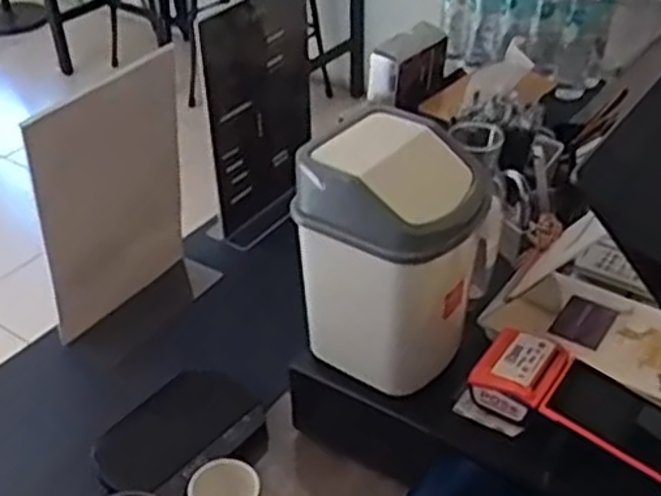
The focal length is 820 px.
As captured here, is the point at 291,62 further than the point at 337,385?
Yes

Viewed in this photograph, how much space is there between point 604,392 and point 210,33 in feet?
3.064

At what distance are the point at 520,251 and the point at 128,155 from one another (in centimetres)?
43.5

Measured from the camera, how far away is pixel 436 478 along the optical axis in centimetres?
71.5

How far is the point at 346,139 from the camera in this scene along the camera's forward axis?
2.462 ft

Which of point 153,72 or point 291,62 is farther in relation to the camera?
point 291,62

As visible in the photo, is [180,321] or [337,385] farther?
[180,321]

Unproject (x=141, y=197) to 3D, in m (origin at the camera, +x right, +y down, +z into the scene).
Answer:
(-0.218, -0.057, 0.961)

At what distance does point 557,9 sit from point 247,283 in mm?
684

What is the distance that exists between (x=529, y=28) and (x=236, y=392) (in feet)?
2.796

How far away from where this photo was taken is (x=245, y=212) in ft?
3.681

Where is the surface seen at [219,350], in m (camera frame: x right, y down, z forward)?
(-0.137, 0.127, 1.011)

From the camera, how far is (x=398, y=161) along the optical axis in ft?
2.439

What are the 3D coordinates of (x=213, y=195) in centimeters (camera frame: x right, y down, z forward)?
(-15.0, -6.6, 106.9)

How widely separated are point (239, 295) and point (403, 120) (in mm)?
402

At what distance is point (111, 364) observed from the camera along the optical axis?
3.210ft

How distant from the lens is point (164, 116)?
3.088ft

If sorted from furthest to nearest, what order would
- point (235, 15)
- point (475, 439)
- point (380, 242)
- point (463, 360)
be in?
1. point (235, 15)
2. point (463, 360)
3. point (475, 439)
4. point (380, 242)

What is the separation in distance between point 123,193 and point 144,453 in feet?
0.986

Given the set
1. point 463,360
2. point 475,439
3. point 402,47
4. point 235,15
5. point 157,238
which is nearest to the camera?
point 475,439

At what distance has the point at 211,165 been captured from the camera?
3.434 ft

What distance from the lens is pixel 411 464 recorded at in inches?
29.83

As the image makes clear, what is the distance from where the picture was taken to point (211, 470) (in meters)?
0.722
